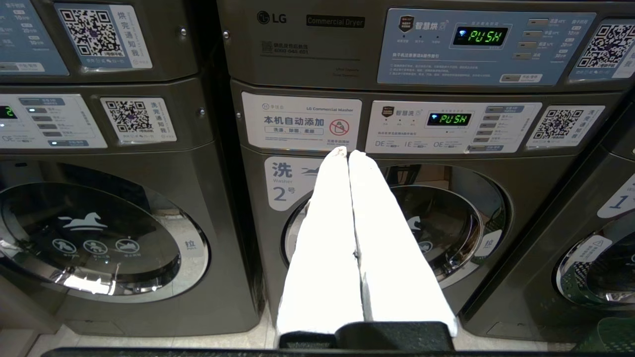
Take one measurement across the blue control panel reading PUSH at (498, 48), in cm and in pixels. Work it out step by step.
Actual span ≈ 27.8 cm
Edges: (382, 46), (575, 50)
Span in the image = sqrt((575 - 382)^2 + (50 - 46)^2) = 193 px
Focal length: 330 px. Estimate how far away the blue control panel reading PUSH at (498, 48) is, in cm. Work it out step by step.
Depth = focal length * actual span / span in the image = 330 * 27.8 / 193 = 47.5 cm
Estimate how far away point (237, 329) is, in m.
1.146
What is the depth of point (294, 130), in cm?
55.2
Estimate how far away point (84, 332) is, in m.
1.125
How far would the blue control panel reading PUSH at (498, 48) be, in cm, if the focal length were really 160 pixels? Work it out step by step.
Depth = focal length * actual span / span in the image = 160 * 27.8 / 193 = 23.0 cm
